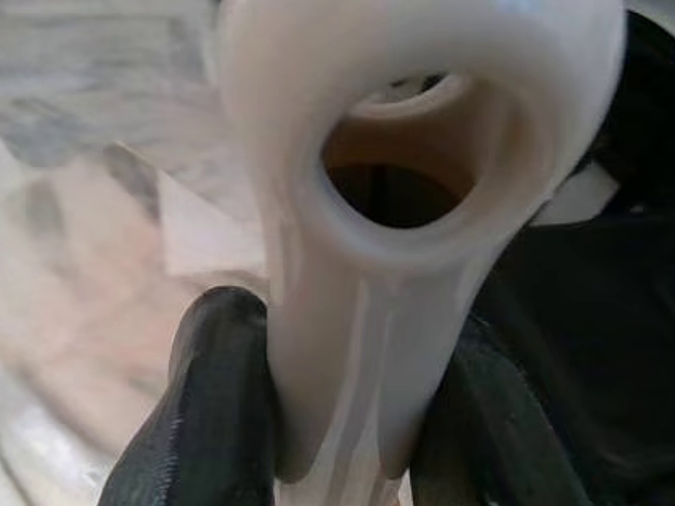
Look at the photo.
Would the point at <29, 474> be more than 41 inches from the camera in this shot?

no

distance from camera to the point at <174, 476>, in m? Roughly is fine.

Roughly 0.06 meters.

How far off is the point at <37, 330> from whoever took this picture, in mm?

I'd say 908 millimeters.

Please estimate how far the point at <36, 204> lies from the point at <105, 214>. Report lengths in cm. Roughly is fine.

Close to 11 centimeters.

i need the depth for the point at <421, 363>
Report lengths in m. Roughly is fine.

About 0.07 meters.

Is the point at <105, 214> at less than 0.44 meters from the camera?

no

